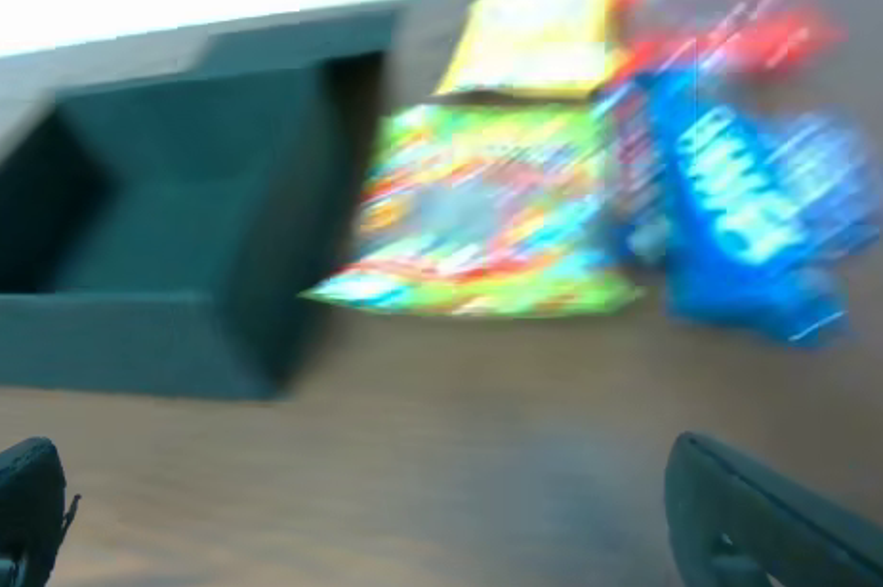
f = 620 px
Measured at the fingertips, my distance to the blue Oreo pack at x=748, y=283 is 21.5 centimeters.
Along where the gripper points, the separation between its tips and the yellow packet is 36.9 centimeters.
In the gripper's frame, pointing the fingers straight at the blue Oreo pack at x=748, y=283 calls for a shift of 15.4 centimeters to the right and 3.7 centimeters down.
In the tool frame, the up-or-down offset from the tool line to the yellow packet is 2.6 centimeters up.
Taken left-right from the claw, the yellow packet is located 12.1 centimeters to the right.
